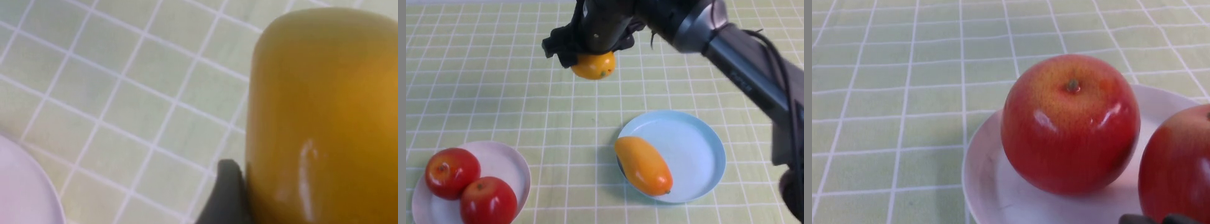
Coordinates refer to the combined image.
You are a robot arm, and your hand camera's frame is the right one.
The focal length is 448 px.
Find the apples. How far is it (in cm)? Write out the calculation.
Pixel: (1071, 123)
Endpoints: (1053, 193), (1087, 57)
Apparent size = sqrt((1087 - 1053)**2 + (193 - 57)**2) = 140 px
True size ~ 7.9 cm
Depth = focal length * true size / apparent size = 448 * 7.9 / 140 = 25.3 cm
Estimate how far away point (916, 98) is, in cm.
37.4
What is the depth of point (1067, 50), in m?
0.42
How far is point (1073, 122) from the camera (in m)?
0.23
